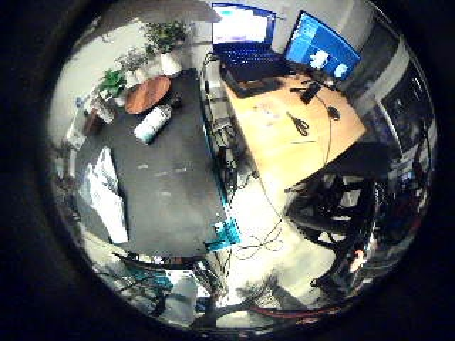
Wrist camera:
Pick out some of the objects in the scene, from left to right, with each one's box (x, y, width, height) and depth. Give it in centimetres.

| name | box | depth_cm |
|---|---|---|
| white cylindrical container | [134, 105, 38, 39] | 30.7 |
| white cylindrical container | [159, 53, 23, 25] | 40.1 |
| black scissors | [286, 112, 24, 24] | 46.1 |
| black computer mouse | [327, 105, 14, 16] | 54.9 |

